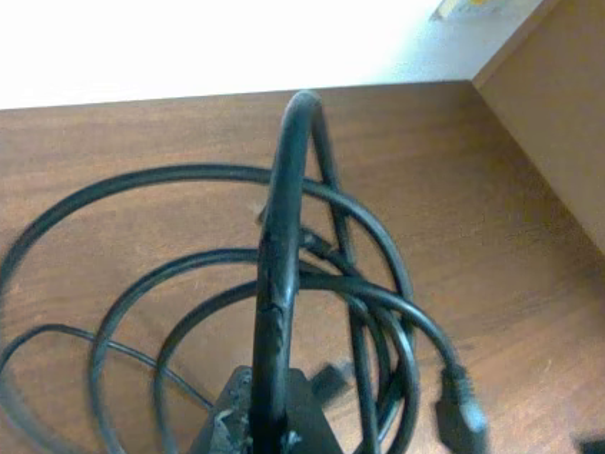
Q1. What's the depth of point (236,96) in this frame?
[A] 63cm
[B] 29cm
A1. A

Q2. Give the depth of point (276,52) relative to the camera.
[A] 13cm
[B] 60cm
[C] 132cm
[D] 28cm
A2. B

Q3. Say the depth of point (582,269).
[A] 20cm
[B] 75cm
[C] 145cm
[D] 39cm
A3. B

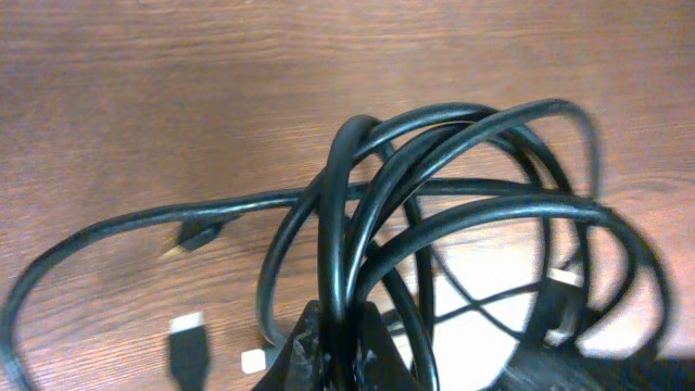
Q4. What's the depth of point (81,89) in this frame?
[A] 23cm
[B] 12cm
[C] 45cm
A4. A

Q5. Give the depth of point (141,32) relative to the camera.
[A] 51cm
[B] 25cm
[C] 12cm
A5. B

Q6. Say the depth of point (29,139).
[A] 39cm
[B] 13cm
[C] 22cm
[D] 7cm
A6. C

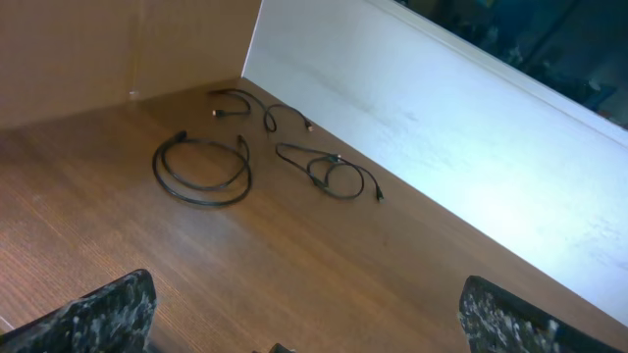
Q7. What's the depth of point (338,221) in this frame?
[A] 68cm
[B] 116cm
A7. A

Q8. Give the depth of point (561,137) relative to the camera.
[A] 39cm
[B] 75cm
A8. B

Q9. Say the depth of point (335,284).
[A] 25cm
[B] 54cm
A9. B

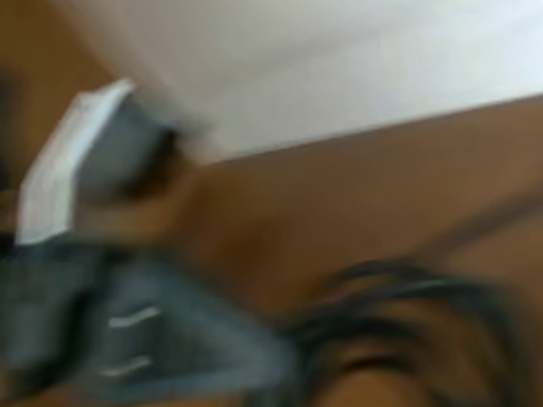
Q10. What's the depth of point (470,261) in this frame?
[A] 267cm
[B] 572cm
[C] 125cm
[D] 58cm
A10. D

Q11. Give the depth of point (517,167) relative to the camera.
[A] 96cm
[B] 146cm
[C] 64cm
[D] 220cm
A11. C

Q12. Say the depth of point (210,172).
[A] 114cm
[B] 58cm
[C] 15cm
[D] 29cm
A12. A

